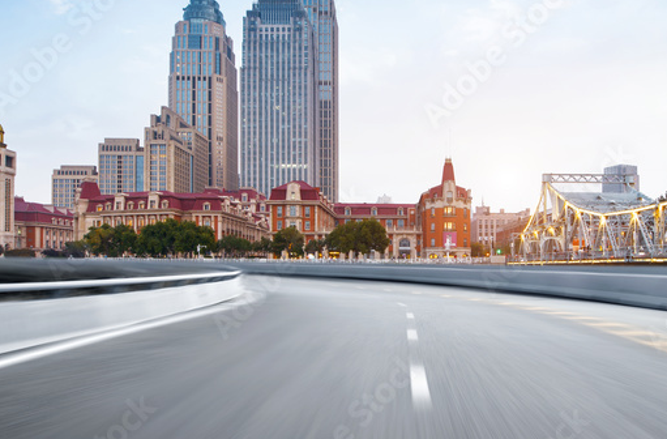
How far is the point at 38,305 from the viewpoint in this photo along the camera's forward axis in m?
8.36

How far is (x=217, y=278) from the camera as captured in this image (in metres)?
17.1

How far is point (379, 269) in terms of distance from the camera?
39.9m

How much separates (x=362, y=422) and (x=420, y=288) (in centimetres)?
2458

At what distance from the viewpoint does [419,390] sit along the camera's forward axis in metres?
5.39

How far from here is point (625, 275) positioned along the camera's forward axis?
16332 millimetres

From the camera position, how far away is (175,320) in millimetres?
12120

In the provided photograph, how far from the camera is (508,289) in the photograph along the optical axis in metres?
24.9

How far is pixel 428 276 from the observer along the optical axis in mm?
34425

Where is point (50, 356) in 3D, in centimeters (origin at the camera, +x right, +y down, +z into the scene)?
(-306, 152, 740)

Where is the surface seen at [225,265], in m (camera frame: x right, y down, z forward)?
(-9.50, 4.37, 59.72)

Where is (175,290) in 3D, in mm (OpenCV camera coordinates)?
(-3262, 1548, 14030)

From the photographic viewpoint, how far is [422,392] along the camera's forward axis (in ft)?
17.3
